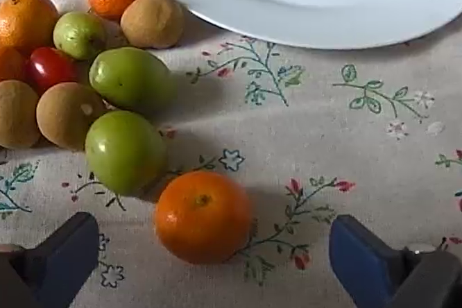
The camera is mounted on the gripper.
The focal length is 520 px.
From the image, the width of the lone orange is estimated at 0.034 m.
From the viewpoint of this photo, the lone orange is 0.165 m away.
